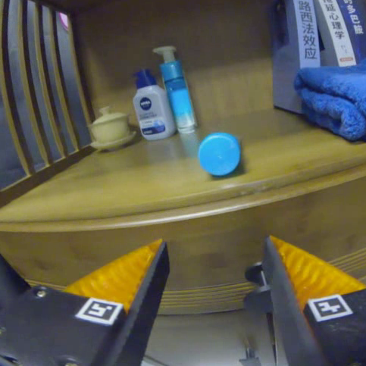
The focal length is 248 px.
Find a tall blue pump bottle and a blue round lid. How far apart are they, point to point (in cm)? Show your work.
Tall blue pump bottle: at (176, 89), depth ≈ 42.6 cm
Blue round lid: at (220, 153), depth ≈ 18.1 cm
Offset in the image plane ≈ 14.7 cm
Depth offset = 42.6 − 18.1 = 24.5 cm
Straight-line distance = √(offset in the image plane² + depth offset²) = √(14.7² + 24.5²) = 28.6 cm
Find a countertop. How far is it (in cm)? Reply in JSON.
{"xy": [151, 177], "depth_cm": 22.3}
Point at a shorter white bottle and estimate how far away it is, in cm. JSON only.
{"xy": [153, 107], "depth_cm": 41.1}
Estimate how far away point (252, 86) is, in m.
0.497
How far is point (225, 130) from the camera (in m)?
0.363
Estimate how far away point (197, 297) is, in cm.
16.0
